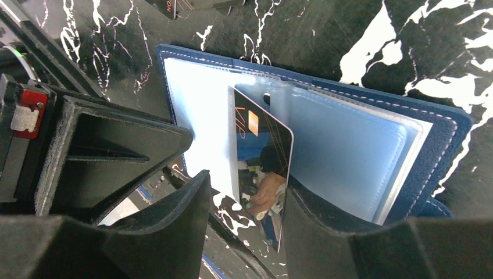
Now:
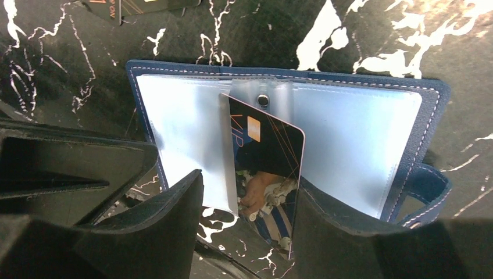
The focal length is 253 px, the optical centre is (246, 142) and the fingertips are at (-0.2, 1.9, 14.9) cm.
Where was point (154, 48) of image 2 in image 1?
[201, 44]
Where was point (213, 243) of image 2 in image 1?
[239, 237]
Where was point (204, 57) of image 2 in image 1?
[246, 58]
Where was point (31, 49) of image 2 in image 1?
[108, 35]
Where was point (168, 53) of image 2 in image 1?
[213, 50]
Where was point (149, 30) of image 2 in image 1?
[198, 26]
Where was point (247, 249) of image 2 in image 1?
[269, 251]
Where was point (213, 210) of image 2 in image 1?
[240, 206]
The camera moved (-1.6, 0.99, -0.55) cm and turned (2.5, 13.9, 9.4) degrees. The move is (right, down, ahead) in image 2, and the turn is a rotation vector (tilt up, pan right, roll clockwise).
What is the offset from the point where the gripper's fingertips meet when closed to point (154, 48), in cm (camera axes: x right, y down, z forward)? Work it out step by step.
Same point in image 1: (201, 44)
Lens distortion: small
Without the rotation = (201, 44) rotated by (-2.5, -13.9, -9.4) degrees = (119, 63)
Shift in x = 119 − 154 = -35 px
Pixels from centre = 119 − 246 = -127 px
Depth = (focal length × move right − pixels from centre × move ahead) ÷ shift = (253 × (-1.6) − (-127) × (-0.55)) ÷ (-35) = (-404.8 − 69.85) ÷ (-35) = -474.65 ÷ (-35) = 13.6 cm
Right of the camera = (x − centre x) × depth ÷ focal length = (154 − 246) × 13.6 ÷ 253 = -4.9 cm
Down from the camera = (y − centre y) × depth ÷ focal length = (48 − 142) × 13.6 ÷ 253 = -5.1 cm
Offset = (right, down, depth) − fingertips = (-4.9, -5.1, 13.6) − (-0.2, 1.9, 14.9) = (-4.7, -7.0, -1.3) cm
If I closed now, would that point be between the fingertips? no
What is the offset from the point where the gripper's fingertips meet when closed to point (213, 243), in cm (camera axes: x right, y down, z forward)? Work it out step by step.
Same point in image 1: (239, 237)
Lens distortion: small
Without the rotation = (239, 237) rotated by (-2.5, -13.9, -9.4) degrees = (193, 258)
Shift in x = 193 − 213 = -20 px
Pixels from centre = 193 − 246 = -53 px
Depth = (focal length × move right − pixels from centre × move ahead) ÷ shift = (253 × (-1.6) − (-53) × (-0.55)) ÷ (-20) = (-404.8 − 29.15) ÷ (-20) = -433.95 ÷ (-20) = 21.7 cm
Right of the camera ≈ -2.9 cm
Down from the camera ≈ 8.8 cm
Offset = (right, down, depth) − fingertips = (-2.9, 8.8, 21.7) − (-0.2, 1.9, 14.9) = (-2.7, 6.9, 6.8) cm
If I closed now, would that point be between the fingertips? no
